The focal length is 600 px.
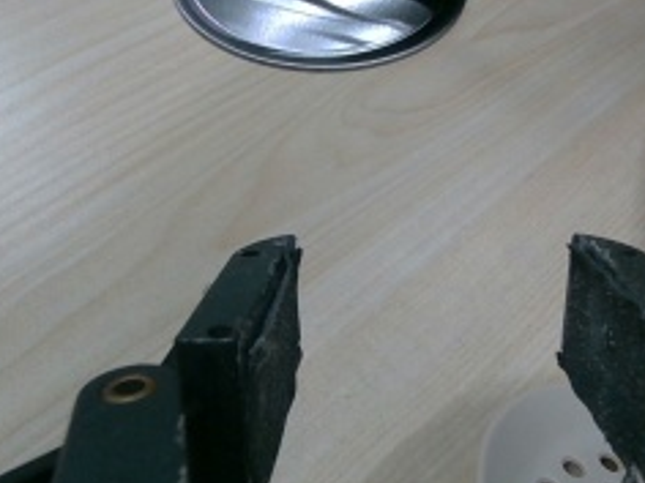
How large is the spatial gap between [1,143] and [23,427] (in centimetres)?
11.7

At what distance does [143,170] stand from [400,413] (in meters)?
0.133

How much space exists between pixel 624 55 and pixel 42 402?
0.281 m

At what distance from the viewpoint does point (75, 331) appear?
0.642ft

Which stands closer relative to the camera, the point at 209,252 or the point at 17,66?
the point at 209,252

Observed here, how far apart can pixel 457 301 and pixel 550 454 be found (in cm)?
5.7

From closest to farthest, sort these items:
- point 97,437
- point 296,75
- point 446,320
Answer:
point 97,437, point 446,320, point 296,75

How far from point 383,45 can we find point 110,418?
0.773ft

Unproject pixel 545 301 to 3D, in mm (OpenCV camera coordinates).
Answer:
(77, 21, 197)

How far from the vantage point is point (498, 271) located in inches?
8.04

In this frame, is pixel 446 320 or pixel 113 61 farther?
pixel 113 61

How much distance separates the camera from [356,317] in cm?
19.6

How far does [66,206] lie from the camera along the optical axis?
22.4cm

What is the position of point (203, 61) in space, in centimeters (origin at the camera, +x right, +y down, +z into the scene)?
(-5.2, -8.0, 26.9)

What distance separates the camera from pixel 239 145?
0.240 m

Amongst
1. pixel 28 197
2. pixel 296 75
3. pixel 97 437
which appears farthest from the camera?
pixel 296 75

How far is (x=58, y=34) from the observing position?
0.280 metres

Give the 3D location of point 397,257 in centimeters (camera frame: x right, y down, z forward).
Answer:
(2.7, 0.6, 20.9)

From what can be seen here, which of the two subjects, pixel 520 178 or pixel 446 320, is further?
pixel 520 178

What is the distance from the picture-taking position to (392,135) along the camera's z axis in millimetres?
242

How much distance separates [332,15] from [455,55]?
2.38 inches

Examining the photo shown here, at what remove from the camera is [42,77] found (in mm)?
263

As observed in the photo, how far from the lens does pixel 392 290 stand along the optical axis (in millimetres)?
201
